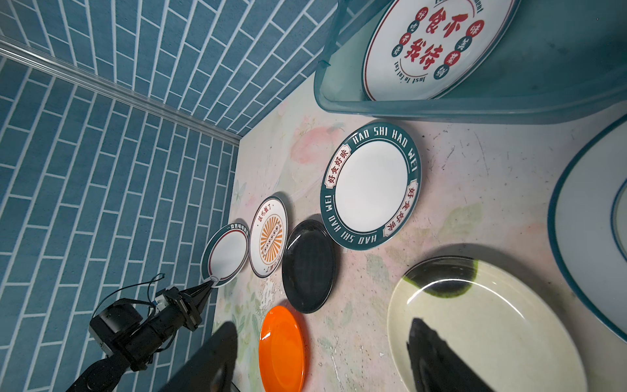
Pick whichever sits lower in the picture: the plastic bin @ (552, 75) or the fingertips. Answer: the fingertips
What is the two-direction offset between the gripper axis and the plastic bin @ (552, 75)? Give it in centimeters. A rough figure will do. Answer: 22 centimeters to the right, 10 centimeters up
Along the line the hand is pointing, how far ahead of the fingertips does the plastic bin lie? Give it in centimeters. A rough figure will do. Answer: 17 centimeters
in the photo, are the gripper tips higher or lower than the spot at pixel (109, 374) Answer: higher
